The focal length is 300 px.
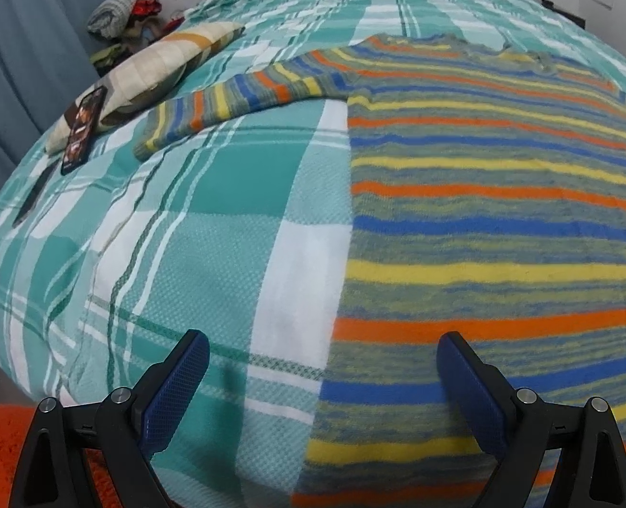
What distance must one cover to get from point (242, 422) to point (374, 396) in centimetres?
6.2

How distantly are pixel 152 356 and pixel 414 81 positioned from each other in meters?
0.297

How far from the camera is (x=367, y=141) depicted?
0.193 m

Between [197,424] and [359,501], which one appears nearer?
[359,501]

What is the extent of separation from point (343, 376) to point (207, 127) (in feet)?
0.803

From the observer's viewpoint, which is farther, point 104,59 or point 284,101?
point 104,59

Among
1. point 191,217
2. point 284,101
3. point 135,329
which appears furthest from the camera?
point 284,101

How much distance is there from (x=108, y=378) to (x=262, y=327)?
0.367 ft

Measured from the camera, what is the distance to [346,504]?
0.310ft

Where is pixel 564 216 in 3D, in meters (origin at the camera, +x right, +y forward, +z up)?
(0.145, 0.124, 0.022)

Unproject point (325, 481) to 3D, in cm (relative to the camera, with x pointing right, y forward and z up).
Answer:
(0.4, 9.8, -9.6)

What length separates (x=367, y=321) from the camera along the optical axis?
0.407ft

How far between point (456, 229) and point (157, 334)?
0.546 feet

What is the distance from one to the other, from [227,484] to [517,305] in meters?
0.164

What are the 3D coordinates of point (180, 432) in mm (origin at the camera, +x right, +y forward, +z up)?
(-69, 121, -92)

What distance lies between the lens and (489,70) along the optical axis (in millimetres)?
237

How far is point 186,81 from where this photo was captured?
0.367 meters

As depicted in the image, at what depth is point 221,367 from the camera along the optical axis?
13.0 cm

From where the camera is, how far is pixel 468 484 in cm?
8.4

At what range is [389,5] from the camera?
51.0cm

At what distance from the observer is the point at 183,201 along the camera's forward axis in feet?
0.620

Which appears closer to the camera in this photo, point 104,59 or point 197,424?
point 197,424

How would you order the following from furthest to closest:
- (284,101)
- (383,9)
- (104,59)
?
(104,59) → (383,9) → (284,101)
